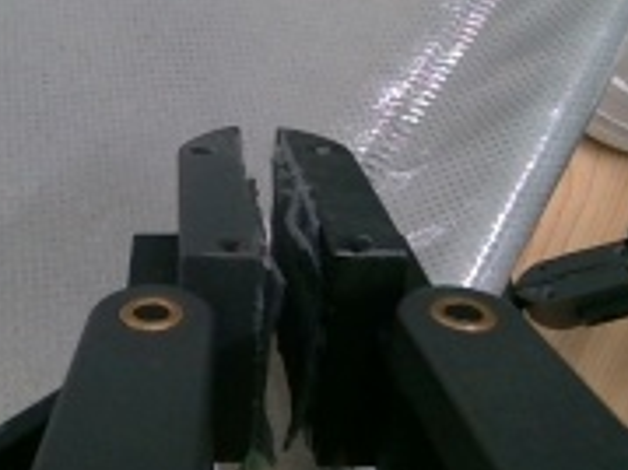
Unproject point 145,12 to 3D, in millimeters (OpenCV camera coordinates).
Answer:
(-32, -43, 141)

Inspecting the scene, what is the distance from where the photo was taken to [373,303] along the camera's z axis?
0.083 m

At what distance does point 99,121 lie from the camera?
131 mm

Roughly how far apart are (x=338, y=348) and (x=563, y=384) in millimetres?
24

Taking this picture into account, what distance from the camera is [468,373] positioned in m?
0.068

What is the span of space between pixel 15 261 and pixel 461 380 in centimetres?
6.7

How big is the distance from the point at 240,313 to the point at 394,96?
7.4cm

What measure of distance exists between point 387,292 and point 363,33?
0.080 metres

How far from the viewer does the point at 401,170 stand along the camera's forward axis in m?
0.126

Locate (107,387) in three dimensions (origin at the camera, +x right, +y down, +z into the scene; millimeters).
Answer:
(-18, 13, 63)

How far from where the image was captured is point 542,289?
0.974 ft

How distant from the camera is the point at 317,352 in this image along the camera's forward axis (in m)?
0.085

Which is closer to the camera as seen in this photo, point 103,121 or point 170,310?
point 170,310

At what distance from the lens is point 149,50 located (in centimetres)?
13.8

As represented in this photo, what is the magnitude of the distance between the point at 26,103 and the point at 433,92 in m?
0.074

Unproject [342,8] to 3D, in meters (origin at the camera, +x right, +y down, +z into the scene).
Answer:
(0.005, -0.044, 0.150)

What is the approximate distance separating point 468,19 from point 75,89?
0.076 m

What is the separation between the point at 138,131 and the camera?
130 mm

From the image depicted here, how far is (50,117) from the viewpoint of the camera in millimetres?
129

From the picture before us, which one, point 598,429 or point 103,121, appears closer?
point 598,429
